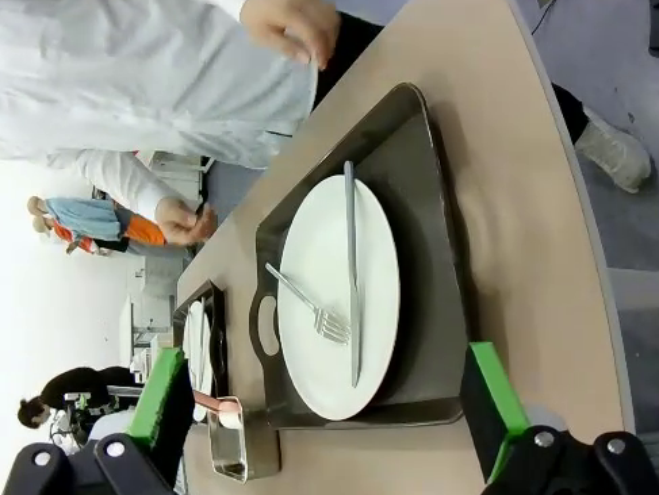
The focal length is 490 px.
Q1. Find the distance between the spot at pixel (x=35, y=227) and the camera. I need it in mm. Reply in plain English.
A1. In camera coordinates, the spot at pixel (x=35, y=227) has a depth of 3965 mm.

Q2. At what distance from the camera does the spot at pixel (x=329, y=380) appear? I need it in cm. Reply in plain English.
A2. The camera sees the spot at pixel (x=329, y=380) at a depth of 51.3 cm.

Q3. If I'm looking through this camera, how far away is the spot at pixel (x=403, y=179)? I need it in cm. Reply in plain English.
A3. The spot at pixel (x=403, y=179) sits 44.8 cm from the camera.

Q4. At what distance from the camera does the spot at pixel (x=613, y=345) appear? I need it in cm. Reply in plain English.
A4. The camera sees the spot at pixel (x=613, y=345) at a depth of 25.5 cm.

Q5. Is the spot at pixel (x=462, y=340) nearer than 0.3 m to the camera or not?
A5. No.

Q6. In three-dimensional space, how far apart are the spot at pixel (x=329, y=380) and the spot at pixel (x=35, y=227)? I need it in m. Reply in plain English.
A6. The spot at pixel (x=329, y=380) and the spot at pixel (x=35, y=227) sit about 4.398 m from each other.

